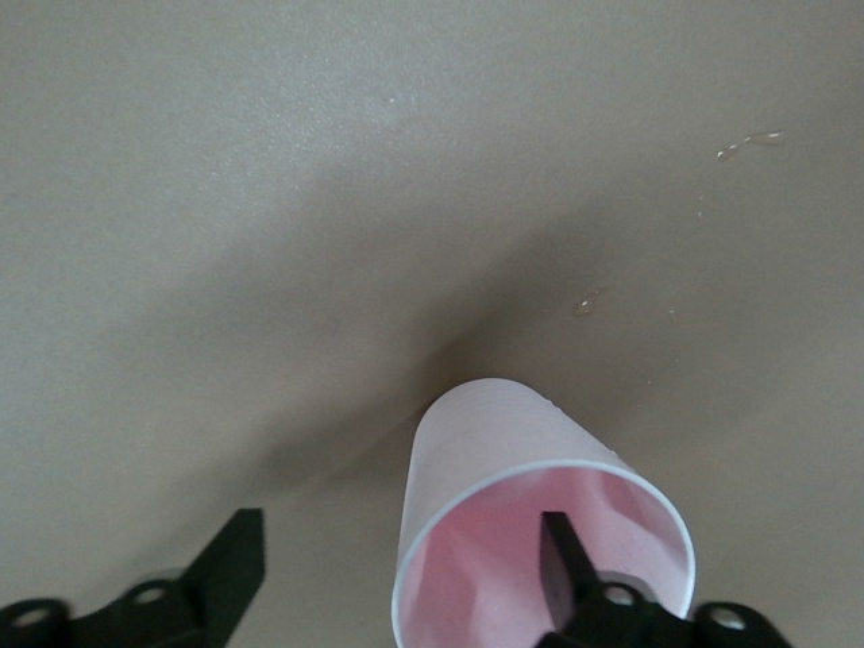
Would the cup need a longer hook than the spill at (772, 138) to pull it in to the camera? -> no
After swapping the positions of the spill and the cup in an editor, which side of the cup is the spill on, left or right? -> left
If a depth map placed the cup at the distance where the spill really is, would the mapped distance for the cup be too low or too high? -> too high
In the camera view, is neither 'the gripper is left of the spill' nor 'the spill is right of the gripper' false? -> yes
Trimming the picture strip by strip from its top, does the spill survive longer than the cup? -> no
